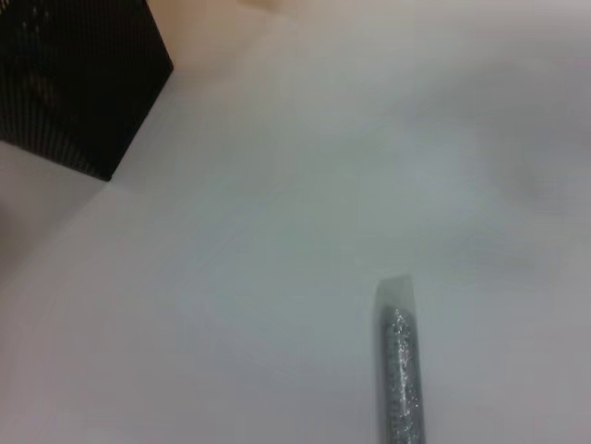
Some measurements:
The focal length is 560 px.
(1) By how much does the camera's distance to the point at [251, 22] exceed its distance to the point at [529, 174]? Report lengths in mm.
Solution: The point at [251, 22] sits 43 mm further back.
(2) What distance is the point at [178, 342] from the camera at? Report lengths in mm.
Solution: 246 mm from the camera.
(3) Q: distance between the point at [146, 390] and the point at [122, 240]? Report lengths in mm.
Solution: About 70 mm, straight-line.
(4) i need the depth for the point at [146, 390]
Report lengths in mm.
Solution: Roughly 240 mm from the viewpoint.
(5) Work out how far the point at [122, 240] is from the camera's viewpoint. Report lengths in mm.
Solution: 265 mm, roughly.
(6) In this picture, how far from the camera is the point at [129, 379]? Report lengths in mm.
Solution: The point at [129, 379] sits about 242 mm away.
